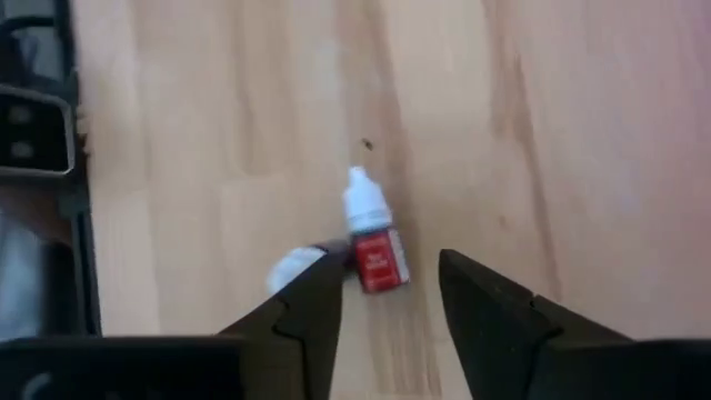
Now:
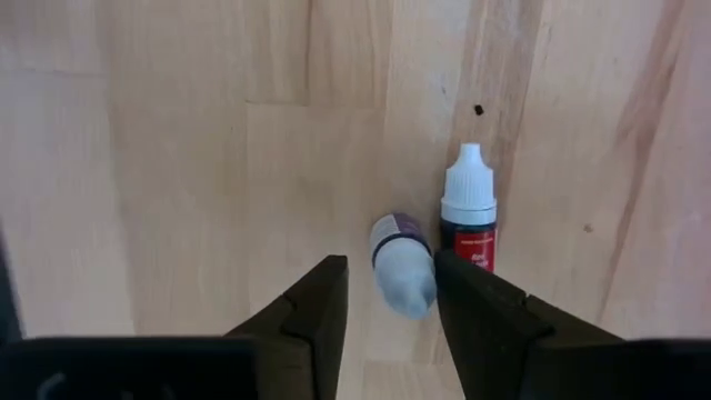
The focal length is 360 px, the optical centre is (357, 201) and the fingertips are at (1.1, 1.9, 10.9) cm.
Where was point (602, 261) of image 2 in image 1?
[534, 249]
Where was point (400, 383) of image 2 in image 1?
out of view
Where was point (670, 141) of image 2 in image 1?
[549, 121]
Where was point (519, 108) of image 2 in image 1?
[399, 135]
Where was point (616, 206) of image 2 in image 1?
[522, 192]
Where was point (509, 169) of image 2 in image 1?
[406, 185]
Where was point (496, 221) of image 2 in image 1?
[392, 226]
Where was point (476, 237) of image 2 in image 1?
[373, 241]
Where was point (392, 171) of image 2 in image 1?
[315, 207]
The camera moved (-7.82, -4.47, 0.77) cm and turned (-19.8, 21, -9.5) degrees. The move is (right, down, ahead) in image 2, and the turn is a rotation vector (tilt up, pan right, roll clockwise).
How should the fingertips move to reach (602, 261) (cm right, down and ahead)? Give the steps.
In image 1: (534, 249)
Lens distortion: small
Without the rotation = (534, 249) rotated by (19.8, -21, 9.5) degrees = (390, 140)
Disparity in x = 390 - 602 = -212 px
Pixels from centre = 390 - 357 = 33 px
Depth = (focal length × move right - pixels from centre × move ahead) / disparity = (360 × (-7.82) - 33 × 0.77) / (-212) = (-2815.2 - 25.41) / (-212) = -2840.61 / (-212) = 13.4 cm
Right of the camera ≈ 9.3 cm
Down from the camera ≈ 2.3 cm
Offset = (right, down, depth) - fingertips = (9.3, 2.3, 13.4) - (1.1, 1.9, 10.9) = (8.2, 0.4, 2.5) cm
Is that point where the fingertips would close? no
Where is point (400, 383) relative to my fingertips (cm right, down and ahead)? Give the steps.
In image 1: out of view, so can't triangulate
Estimated depth ≈ 14.7 cm
Right of the camera = (x - centre x) × depth / focal length = (400 - 357) × 14.7 / 360 = 1.8 cm
Down from the camera = (y - centre y) × depth / focal length = (383 - 201) × 14.7 / 360 = 7.4 cm
Offset = (right, down, depth) - fingertips = (1.8, 7.4, 14.7) - (1.1, 1.9, 10.9) = (0.7, 5.5, 3.8) cm
Is that point where the fingertips would close? no
